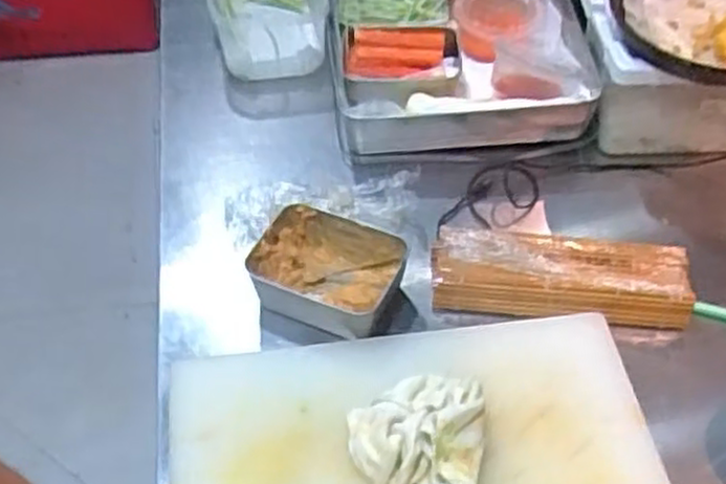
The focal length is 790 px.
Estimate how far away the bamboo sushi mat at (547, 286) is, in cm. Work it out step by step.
Edge pixels: (432, 267), (693, 289)
True size ≈ 25.4 cm
Size in pixels = √((693 − 432)² + (289 − 267)²) = 262 px
Distance from the camera = focal length × true size ÷ size in pixels = 790 × 25.4 ÷ 262 = 76.6 cm
